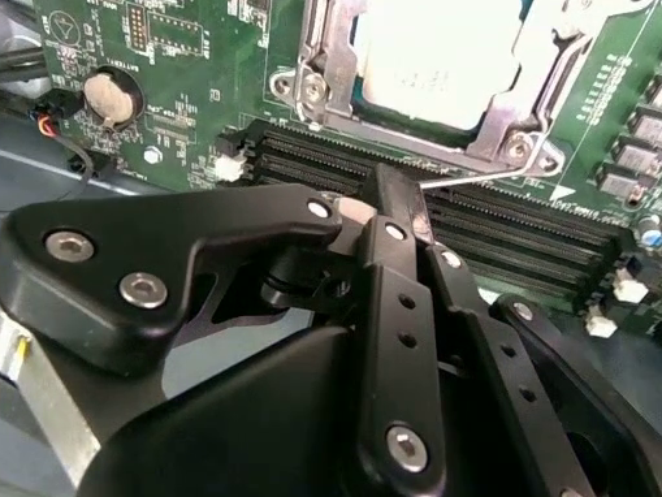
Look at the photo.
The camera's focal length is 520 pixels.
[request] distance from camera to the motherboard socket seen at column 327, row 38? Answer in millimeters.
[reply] about 158mm
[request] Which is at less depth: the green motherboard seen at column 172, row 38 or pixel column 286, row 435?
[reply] pixel column 286, row 435
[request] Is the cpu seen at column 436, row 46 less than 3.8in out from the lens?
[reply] nope
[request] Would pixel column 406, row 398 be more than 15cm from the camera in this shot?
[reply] nope
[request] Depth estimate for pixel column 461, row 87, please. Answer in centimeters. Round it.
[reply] about 15cm
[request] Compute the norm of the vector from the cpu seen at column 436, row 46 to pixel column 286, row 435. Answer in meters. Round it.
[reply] about 0.12m
